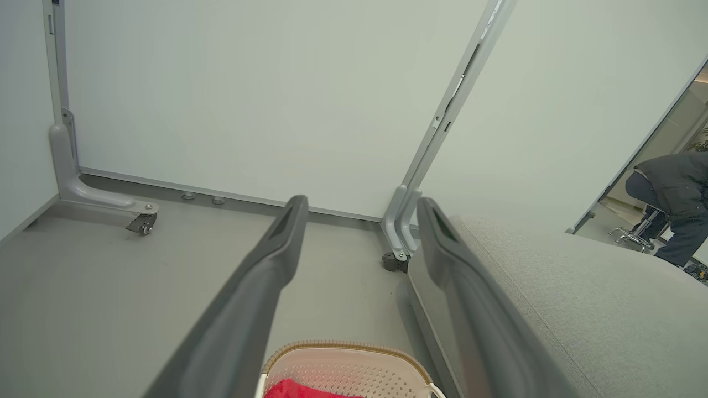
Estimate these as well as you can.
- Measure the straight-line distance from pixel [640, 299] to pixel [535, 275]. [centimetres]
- 25.7 cm
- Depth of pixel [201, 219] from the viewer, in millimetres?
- 810 mm
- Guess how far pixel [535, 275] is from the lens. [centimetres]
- 50.9 cm
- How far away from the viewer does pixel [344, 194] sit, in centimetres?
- 93.9 cm
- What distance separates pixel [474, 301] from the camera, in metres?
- 0.065 m
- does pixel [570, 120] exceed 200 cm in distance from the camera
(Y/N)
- N
